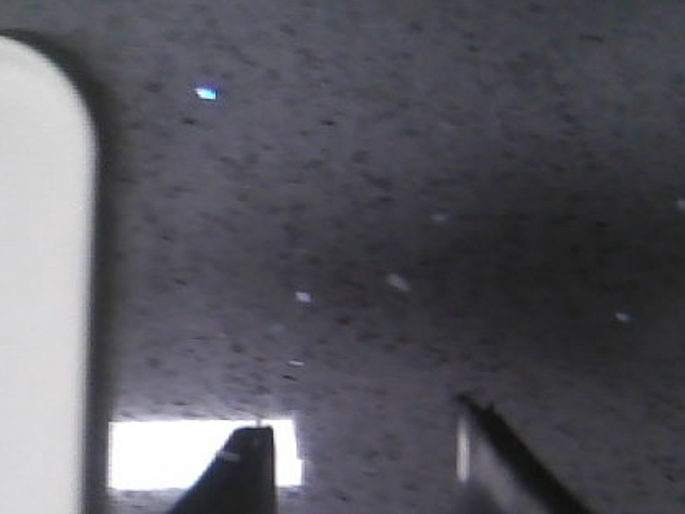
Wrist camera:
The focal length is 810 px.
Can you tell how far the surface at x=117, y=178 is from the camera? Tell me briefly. Looking through the camera, the surface at x=117, y=178 is about 23.7 cm away.
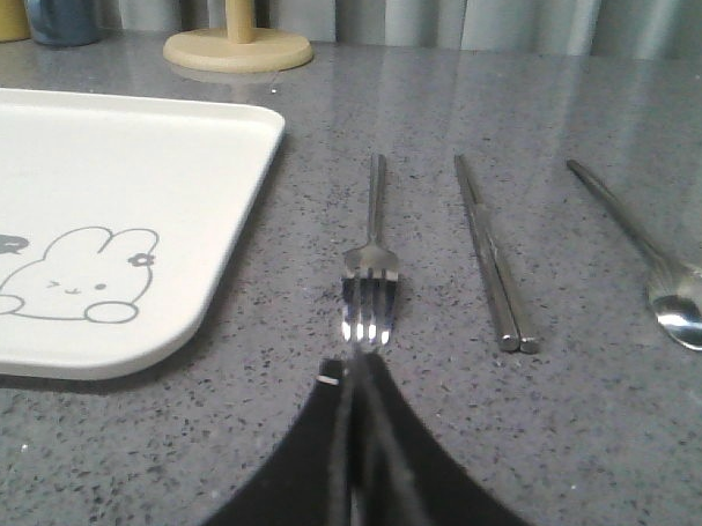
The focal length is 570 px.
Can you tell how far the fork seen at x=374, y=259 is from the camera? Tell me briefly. Looking through the camera, the fork seen at x=374, y=259 is about 25.8 cm away.
